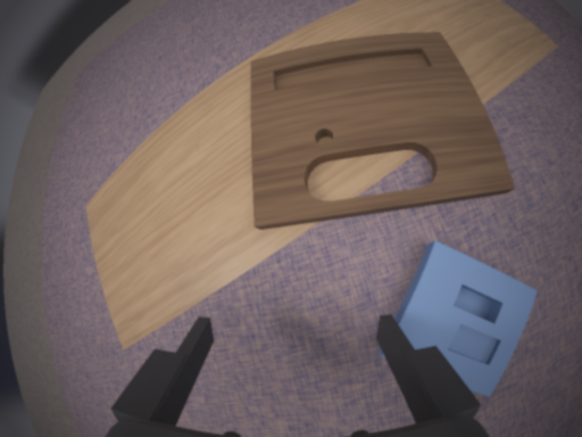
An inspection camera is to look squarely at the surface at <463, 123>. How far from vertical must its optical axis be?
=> Approx. 0°.
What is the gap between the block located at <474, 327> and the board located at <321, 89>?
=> Approx. 0.028 meters.
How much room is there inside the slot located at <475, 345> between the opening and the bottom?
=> Approx. 0.006 meters.
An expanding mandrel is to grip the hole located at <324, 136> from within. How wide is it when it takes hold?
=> Approx. 0.015 meters.
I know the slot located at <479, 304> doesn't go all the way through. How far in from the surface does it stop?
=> Approx. 0.017 meters.
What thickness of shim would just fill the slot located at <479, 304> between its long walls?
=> Approx. 0.015 meters.
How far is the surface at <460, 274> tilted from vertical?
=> Approx. 90°.
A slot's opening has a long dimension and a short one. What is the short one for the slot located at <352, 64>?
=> Approx. 0.027 meters.
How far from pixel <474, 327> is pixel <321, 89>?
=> Approx. 0.220 meters.
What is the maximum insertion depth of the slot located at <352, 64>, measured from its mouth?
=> Approx. 0.008 meters.
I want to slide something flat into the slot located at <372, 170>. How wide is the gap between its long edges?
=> Approx. 0.037 meters.
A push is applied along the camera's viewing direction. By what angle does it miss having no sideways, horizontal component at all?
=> Approx. 20°.
